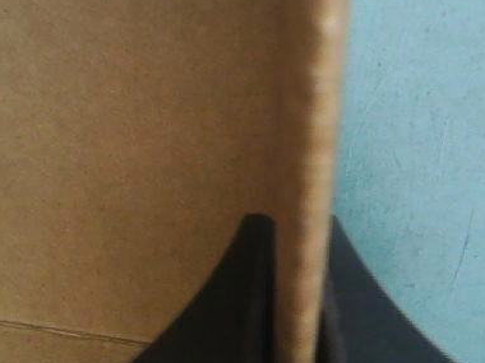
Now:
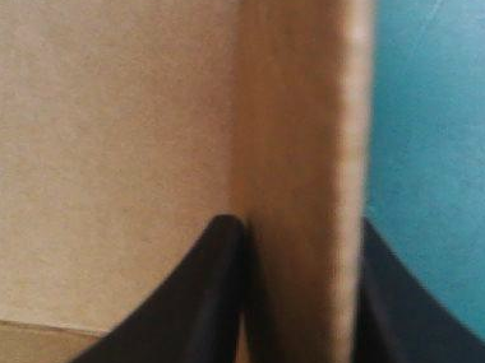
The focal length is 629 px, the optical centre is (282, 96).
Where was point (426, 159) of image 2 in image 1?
[364, 195]
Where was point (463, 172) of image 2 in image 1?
[384, 202]
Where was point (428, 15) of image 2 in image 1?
[359, 119]
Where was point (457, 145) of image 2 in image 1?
[379, 187]
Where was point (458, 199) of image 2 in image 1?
[382, 217]
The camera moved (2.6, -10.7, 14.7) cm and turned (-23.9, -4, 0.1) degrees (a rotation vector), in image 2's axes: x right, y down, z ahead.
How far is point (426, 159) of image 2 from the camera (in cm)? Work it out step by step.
Match in image 1: (364, 195)
Lens distortion: small
Without the rotation = (364, 195) rotated by (23.9, 4, -0.1) degrees = (412, -73)
Disparity in y = -73 - 159 = -232 px
Pixels from centre = -73 - 96 = -169 px
Depth = (focal length × move down - pixels from centre × move ahead) / disparity = (629 × (-10.7) - (-169) × 14.7) / (-232) = (-6730.3 - (-2484.3)) / (-232) = -4246 / (-232) = 18.3 cm
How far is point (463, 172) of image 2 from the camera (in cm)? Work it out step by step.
Match in image 1: (384, 202)
Lens distortion: small
Without the rotation = (384, 202) rotated by (23.9, 4, -0.1) degrees = (433, -65)
Disparity in y = -65 - 172 = -237 px
Pixels from centre = -65 - 96 = -161 px
Depth = (focal length × move down - pixels from centre × move ahead) / disparity = (629 × (-10.7) - (-161) × 14.7) / (-237) = (-6730.3 - (-2366.7)) / (-237) = -4363.6 / (-237) = 18.4 cm
